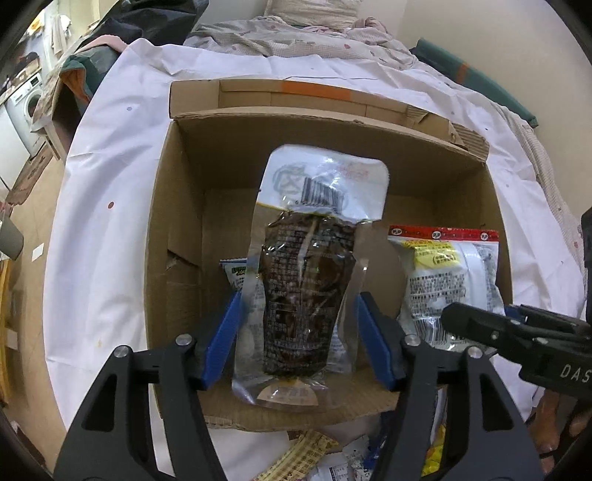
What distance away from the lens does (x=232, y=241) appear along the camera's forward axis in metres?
0.202

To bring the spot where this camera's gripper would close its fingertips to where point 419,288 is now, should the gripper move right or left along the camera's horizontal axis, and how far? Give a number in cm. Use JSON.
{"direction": "right", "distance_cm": 7.4}

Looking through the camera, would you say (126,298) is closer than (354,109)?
Yes

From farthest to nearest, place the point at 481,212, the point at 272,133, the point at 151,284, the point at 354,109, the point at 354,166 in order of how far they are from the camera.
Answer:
the point at 354,109 → the point at 481,212 → the point at 272,133 → the point at 354,166 → the point at 151,284

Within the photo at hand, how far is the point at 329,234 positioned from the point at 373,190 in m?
0.035

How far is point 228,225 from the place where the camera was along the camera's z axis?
20.5cm

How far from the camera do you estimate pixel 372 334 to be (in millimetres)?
82

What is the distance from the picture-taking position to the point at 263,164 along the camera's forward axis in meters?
0.179

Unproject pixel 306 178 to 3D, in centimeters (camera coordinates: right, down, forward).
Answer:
(0.4, -3.0, 11.5)

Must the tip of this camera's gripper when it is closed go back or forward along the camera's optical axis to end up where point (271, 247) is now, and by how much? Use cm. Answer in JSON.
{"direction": "back", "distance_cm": 2.2}

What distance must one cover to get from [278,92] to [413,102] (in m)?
0.405

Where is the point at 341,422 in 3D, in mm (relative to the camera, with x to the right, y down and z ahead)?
(23, 97, 89)

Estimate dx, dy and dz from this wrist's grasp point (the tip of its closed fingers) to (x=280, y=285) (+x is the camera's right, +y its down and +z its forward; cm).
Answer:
(-0.8, -1.2, -2.5)

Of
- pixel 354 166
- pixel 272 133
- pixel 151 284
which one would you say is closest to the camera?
pixel 151 284

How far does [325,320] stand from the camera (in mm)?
106

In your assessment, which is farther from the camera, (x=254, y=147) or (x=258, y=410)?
(x=254, y=147)

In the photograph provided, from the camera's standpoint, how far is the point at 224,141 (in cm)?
14.4

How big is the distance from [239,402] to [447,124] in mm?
342

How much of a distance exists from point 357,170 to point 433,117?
0.230m

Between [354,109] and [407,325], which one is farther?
[354,109]

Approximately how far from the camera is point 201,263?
192mm

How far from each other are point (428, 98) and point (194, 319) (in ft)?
2.417

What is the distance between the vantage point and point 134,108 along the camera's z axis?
0.255 m

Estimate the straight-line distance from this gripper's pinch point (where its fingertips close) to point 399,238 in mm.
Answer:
78

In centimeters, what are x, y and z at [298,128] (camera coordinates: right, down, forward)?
(0.0, -7.2, 13.8)

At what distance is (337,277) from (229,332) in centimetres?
5.6

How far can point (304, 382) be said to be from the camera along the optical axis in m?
0.103
